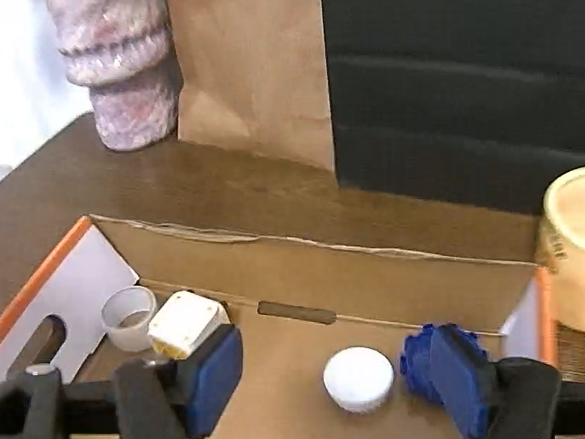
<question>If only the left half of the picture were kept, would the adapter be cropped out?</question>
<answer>no</answer>
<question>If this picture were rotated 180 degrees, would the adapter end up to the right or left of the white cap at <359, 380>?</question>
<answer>right</answer>
